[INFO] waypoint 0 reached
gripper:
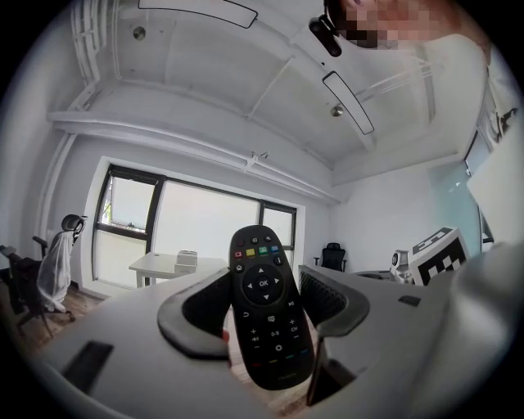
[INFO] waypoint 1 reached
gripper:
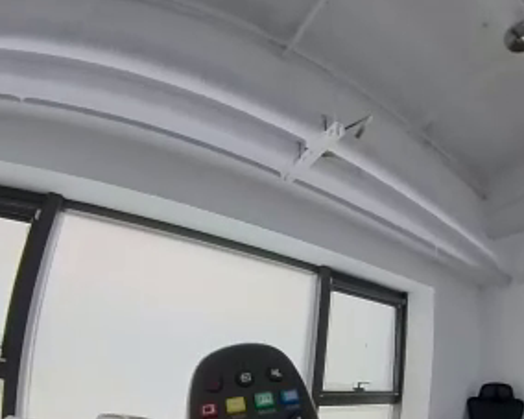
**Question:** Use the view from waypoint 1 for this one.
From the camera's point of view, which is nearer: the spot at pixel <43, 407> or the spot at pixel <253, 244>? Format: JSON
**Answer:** {"value": "spot at pixel <43, 407>"}

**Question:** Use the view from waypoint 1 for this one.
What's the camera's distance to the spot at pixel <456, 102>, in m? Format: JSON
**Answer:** {"value_m": 2.19}

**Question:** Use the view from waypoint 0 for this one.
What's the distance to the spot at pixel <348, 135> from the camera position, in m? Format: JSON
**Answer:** {"value_m": 2.14}

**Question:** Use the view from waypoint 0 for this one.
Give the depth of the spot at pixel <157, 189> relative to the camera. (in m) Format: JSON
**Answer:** {"value_m": 1.40}

